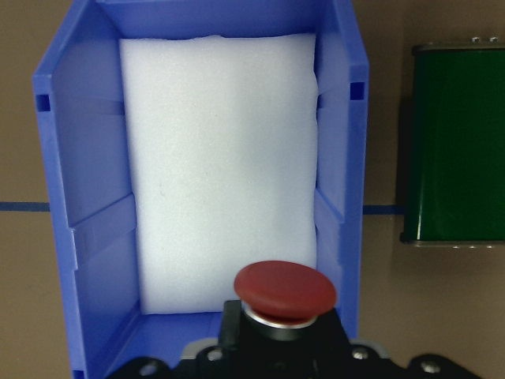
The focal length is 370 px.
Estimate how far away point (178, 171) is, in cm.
33.6
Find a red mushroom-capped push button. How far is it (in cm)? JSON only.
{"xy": [285, 291], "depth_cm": 12.4}
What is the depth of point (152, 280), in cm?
35.6
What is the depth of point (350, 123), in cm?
22.1
